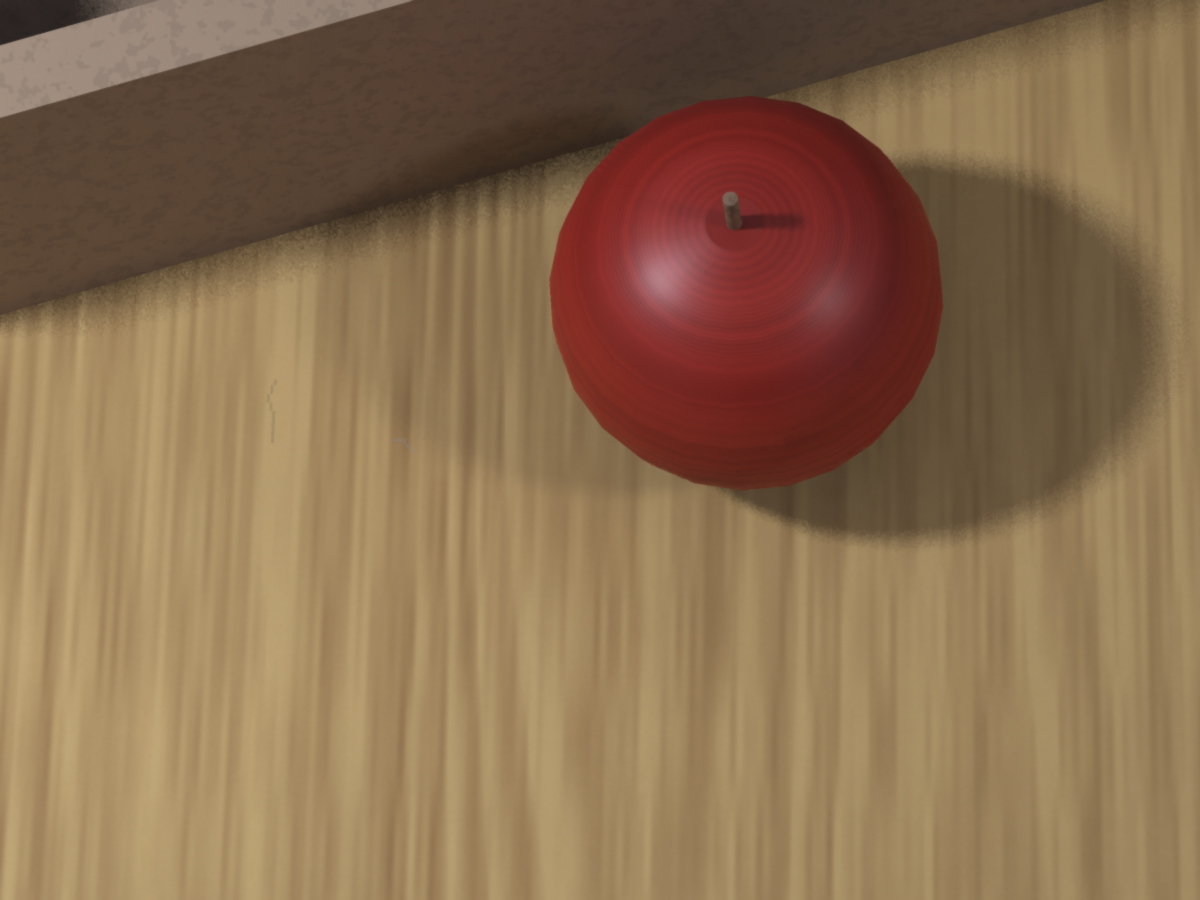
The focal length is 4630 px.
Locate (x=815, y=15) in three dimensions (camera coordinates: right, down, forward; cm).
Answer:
(3.7, -7.5, 80.2)

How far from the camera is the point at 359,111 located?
2.589 feet

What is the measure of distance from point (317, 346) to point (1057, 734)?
14.8 cm

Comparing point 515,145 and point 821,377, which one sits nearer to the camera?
point 821,377

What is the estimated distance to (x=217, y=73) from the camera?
762 millimetres

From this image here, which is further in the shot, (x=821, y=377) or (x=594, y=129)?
(x=594, y=129)

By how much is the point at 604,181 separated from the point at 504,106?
4.1 centimetres

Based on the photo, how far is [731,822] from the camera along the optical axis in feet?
2.56

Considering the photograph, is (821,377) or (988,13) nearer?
(821,377)

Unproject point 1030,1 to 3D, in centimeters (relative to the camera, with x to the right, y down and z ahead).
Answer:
(7.6, -7.9, 81.9)

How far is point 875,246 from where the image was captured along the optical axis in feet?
2.48

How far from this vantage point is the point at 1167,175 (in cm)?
81.5

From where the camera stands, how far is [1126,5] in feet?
2.71

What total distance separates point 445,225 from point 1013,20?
0.353 feet

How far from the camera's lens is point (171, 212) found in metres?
0.81

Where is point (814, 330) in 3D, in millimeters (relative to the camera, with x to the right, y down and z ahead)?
(35, -19, 751)

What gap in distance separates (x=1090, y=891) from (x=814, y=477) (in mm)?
87

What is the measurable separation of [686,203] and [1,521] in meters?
0.14

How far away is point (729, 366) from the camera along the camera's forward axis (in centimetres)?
75.2

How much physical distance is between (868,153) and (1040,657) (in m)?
0.09

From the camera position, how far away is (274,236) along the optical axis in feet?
2.71
